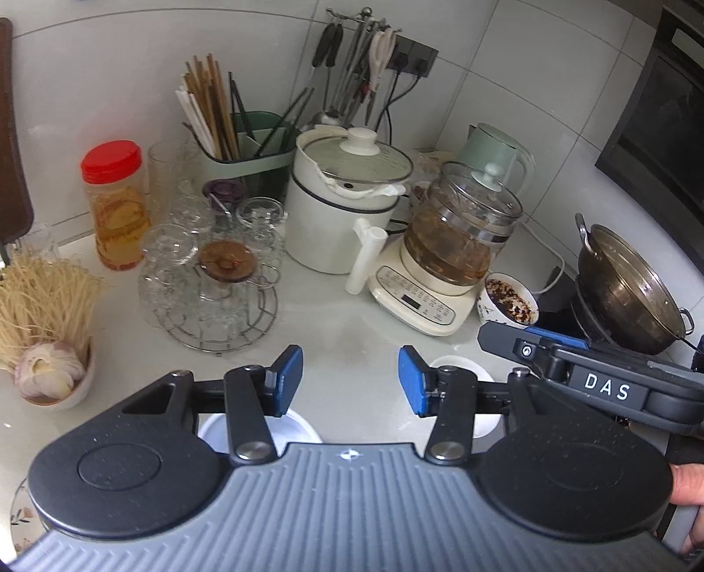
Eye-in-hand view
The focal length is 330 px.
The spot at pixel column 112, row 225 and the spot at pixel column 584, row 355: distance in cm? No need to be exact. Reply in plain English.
Best guess: 52 cm.

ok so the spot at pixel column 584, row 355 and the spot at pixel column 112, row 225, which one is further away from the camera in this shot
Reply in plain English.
The spot at pixel column 112, row 225 is the more distant one.

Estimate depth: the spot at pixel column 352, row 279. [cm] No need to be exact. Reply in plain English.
48 cm or so.

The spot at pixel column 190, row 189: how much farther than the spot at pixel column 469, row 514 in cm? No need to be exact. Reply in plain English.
The spot at pixel column 190, row 189 is farther by 35 cm.

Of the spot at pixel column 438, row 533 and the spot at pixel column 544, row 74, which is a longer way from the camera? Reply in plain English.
The spot at pixel column 544, row 74, it's more distant.

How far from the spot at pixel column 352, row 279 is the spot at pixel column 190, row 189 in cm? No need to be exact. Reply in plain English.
roughly 26 cm

